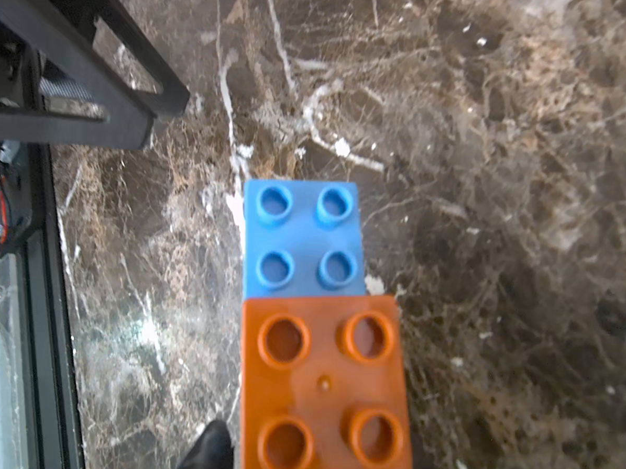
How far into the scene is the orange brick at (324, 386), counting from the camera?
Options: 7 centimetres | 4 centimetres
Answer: 7 centimetres
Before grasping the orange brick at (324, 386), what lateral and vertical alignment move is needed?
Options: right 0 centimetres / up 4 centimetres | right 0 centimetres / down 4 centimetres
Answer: right 0 centimetres / up 4 centimetres
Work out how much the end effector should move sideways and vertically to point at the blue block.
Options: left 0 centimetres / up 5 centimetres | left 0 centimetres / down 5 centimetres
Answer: left 0 centimetres / up 5 centimetres
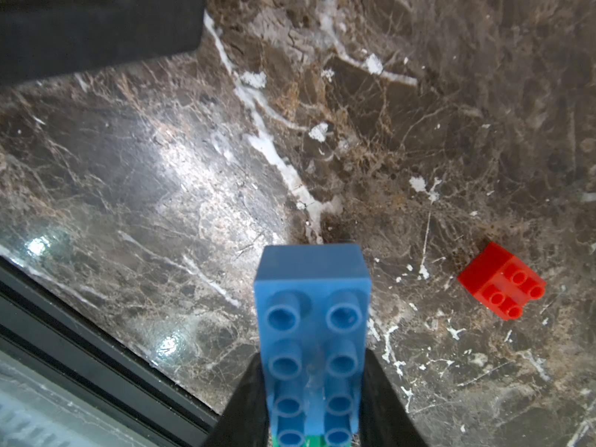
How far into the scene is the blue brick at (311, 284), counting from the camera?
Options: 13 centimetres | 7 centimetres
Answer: 7 centimetres
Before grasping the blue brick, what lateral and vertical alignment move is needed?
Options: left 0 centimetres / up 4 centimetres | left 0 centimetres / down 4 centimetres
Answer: left 0 centimetres / up 4 centimetres
